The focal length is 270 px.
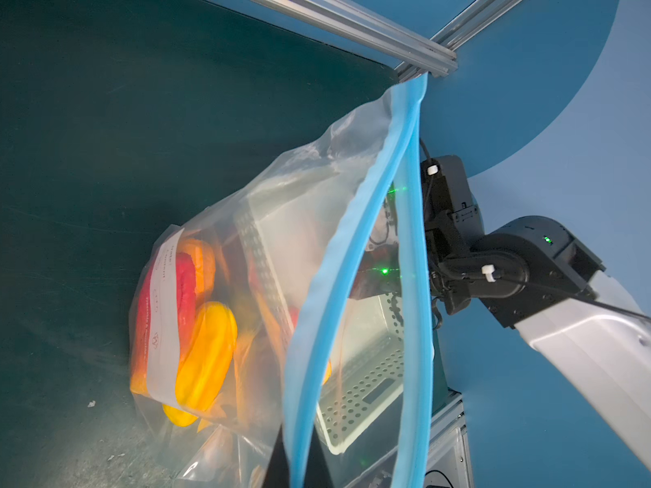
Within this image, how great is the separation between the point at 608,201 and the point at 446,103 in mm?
295

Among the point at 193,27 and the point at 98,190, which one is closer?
the point at 98,190

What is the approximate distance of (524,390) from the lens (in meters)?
0.553

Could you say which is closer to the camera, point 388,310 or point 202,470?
point 202,470

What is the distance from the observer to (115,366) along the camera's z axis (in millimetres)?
264

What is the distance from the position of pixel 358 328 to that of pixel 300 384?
426 mm

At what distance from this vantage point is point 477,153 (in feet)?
1.835

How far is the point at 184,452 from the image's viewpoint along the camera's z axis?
0.962ft

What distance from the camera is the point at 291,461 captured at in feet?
0.215

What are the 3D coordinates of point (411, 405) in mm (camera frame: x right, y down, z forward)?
(31, 56, 101)

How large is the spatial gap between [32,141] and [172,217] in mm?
139

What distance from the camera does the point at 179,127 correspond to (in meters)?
0.332

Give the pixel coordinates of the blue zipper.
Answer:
(413, 338)

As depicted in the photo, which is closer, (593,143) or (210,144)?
(210,144)

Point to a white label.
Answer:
(165,321)

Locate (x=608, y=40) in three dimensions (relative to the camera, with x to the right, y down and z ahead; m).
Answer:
(0.378, -0.256, 0.439)

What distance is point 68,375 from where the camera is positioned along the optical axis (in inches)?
9.40

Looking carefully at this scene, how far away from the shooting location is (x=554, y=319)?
0.768ft

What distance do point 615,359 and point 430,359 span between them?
0.207 m
